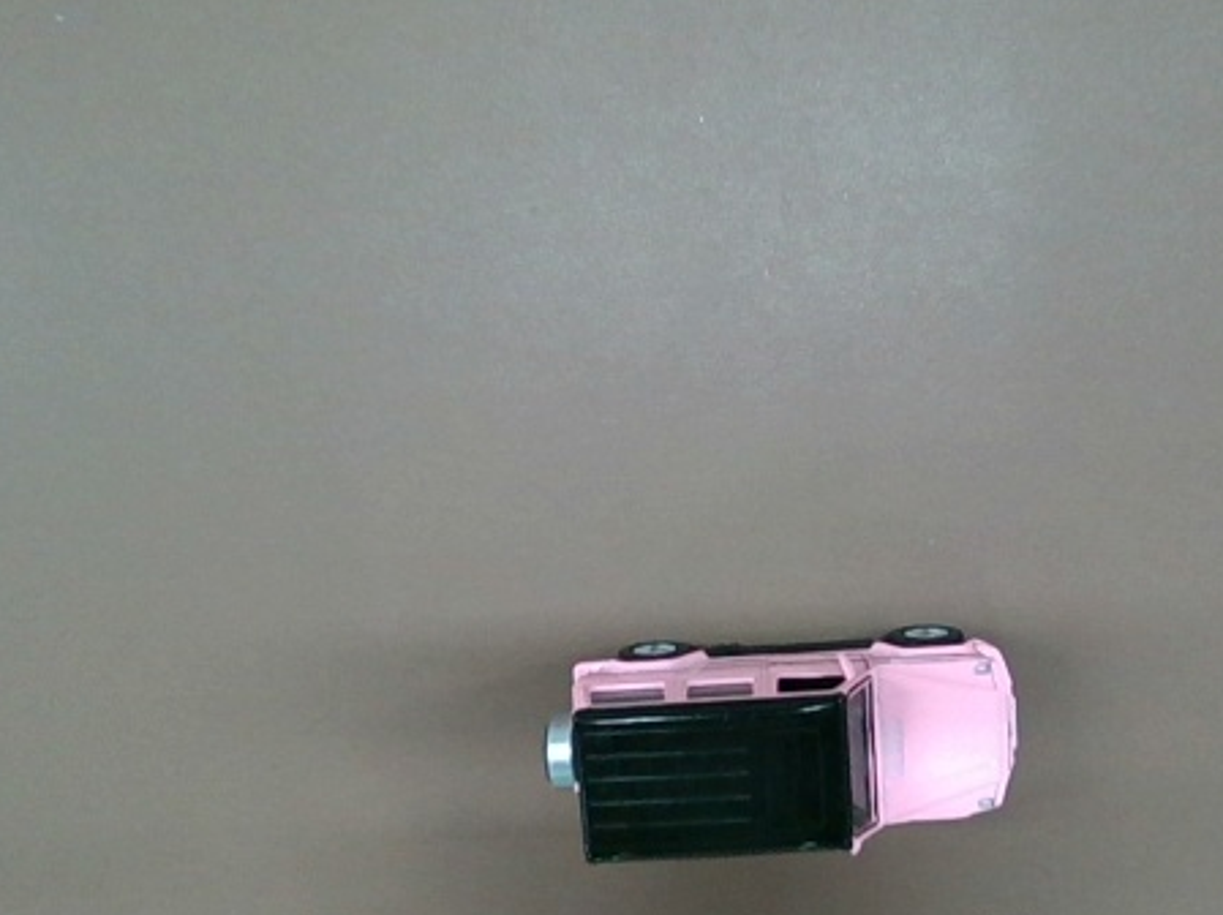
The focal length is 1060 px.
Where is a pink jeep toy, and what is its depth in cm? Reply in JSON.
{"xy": [815, 742], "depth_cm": 26.9}
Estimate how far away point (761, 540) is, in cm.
31.2
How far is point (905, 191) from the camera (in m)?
0.297
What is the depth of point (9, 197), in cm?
30.1
